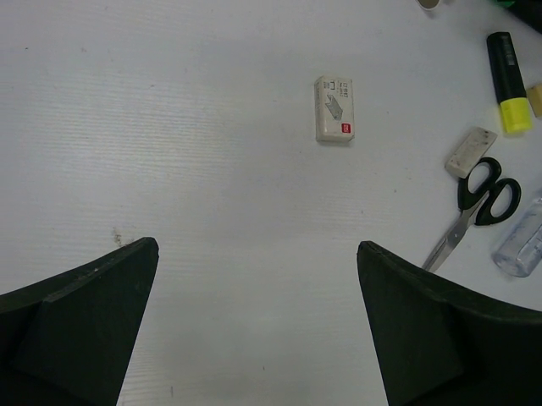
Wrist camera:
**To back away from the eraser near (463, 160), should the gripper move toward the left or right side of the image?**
left

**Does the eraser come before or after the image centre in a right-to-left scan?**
before

